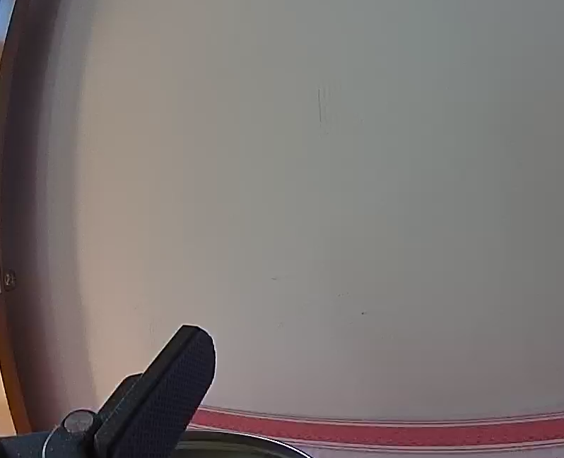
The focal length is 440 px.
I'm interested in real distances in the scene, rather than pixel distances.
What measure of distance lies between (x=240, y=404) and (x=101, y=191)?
44.5cm

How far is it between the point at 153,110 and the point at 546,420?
72.1 centimetres

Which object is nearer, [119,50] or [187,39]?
[187,39]

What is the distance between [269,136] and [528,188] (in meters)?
0.340

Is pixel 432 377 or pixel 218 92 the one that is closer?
pixel 432 377

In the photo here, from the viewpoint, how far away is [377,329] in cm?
50.6

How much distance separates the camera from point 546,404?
40.2 cm

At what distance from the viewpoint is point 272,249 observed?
0.578 meters

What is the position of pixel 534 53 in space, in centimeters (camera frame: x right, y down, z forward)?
(28.8, -20.9, 41.8)

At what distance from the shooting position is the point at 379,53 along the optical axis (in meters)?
0.514

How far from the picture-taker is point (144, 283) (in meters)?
0.697

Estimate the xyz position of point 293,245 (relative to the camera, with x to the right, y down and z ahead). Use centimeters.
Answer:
(1.5, 2.1, 56.3)

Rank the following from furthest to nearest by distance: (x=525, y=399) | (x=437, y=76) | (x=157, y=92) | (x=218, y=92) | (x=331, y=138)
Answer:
(x=157, y=92), (x=218, y=92), (x=331, y=138), (x=437, y=76), (x=525, y=399)

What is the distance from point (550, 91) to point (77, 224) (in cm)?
82.5

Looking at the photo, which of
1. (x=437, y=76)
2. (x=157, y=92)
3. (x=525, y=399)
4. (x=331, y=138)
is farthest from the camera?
(x=157, y=92)

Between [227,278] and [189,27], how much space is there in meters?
0.420

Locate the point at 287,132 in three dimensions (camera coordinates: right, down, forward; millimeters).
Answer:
(5, -128, 573)

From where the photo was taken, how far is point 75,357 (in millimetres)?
806

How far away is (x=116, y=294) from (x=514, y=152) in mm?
665

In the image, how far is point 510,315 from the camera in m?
0.430

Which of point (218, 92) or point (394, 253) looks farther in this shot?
point (218, 92)

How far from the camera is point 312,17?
564 millimetres

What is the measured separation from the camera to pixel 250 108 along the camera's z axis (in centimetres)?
60.4
